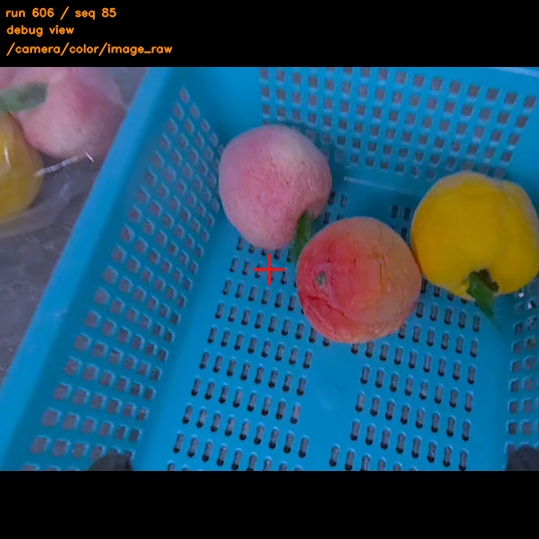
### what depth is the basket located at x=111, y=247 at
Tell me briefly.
24.4 cm or so.

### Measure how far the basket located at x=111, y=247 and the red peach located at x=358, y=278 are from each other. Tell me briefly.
Looks like 12.6 cm.

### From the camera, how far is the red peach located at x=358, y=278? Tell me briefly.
It's 26.2 cm away.

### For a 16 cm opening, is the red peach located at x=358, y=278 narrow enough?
yep

